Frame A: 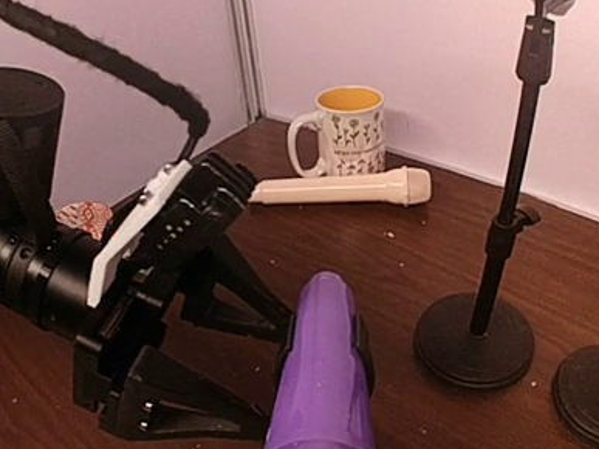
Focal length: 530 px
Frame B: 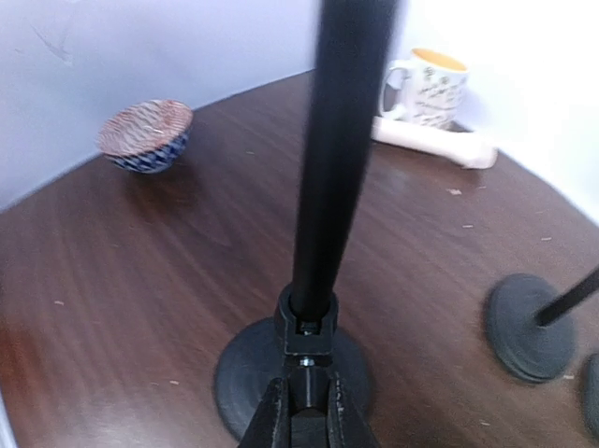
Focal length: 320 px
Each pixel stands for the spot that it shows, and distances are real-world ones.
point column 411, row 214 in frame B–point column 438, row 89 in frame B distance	16.9 cm
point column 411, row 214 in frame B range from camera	33.2 cm
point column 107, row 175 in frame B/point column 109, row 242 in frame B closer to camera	point column 109, row 242 in frame B
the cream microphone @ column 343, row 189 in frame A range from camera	64.8 cm
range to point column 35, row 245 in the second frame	26.8 cm
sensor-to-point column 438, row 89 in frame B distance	35.2 cm
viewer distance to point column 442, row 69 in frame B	33.1 cm
